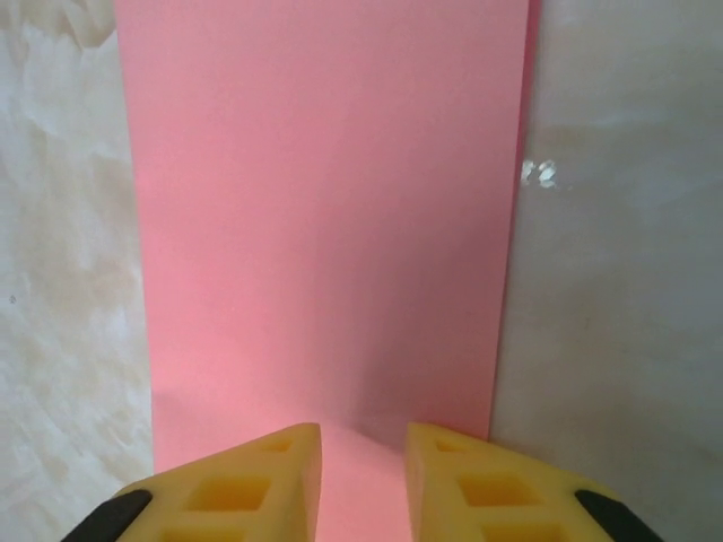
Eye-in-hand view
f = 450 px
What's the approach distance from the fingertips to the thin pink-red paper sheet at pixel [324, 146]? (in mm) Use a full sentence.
The thin pink-red paper sheet at pixel [324, 146] lies ahead of the gripper tips, along the gripper axis, by 25 millimetres.
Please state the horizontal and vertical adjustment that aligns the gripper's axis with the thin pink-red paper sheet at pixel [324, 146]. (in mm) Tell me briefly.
The gripper should go 8 millimetres left and 57 millimetres up.
